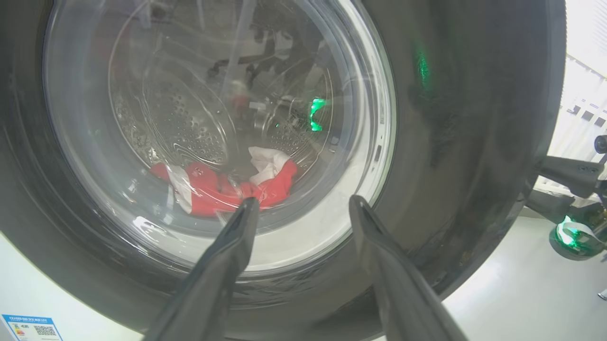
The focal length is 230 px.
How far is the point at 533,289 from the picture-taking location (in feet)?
2.78

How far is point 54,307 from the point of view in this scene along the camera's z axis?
12.30 inches

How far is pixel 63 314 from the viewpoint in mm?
321

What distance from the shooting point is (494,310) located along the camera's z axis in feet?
2.38

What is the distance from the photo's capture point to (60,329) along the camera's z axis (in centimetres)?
33.4

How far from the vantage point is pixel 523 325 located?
2.234ft

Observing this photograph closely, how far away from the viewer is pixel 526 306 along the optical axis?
76.1cm
